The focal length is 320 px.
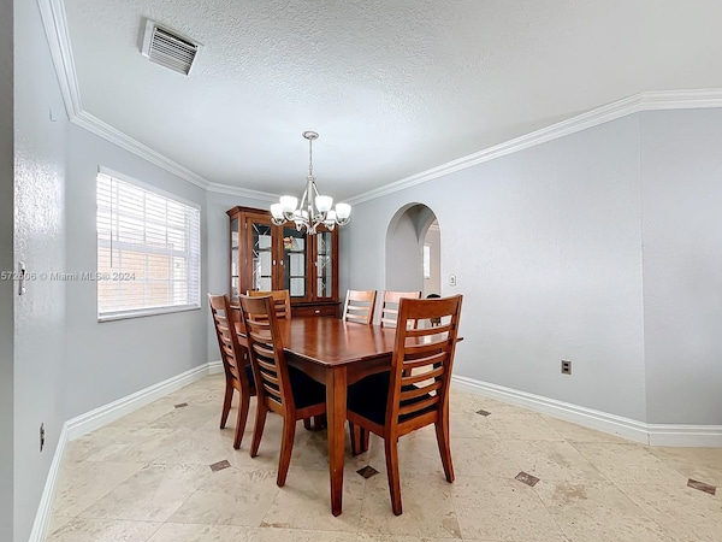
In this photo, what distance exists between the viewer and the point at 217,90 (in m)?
2.06

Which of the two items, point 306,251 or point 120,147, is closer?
point 120,147

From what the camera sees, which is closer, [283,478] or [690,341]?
[283,478]

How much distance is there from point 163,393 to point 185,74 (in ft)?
9.02

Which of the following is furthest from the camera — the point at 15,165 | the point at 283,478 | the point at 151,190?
the point at 151,190

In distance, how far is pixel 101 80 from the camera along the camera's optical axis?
1.96m

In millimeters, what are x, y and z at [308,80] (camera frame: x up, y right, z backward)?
(1133, -309, -1945)

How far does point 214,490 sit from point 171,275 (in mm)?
2392

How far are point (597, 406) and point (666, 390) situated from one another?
0.43 meters

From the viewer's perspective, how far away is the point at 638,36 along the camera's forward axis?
1635mm

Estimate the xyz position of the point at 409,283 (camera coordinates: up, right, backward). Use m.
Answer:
(-0.18, 0.69, -4.48)

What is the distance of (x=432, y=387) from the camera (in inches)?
65.4

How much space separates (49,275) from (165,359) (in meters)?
1.72

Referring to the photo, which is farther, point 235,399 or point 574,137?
point 235,399

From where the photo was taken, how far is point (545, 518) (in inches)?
57.8

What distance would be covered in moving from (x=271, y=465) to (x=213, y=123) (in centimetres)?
243

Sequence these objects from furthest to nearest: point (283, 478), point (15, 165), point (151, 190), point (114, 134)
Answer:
point (151, 190) → point (114, 134) → point (283, 478) → point (15, 165)

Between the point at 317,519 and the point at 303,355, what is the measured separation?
2.44ft

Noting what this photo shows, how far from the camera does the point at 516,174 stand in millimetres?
2880

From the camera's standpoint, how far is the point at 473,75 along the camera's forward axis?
1.92 metres

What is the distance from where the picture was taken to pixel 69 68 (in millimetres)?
1826

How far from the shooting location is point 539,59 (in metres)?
1.79

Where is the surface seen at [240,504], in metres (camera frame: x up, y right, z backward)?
(-1.16, -0.60, -1.59)
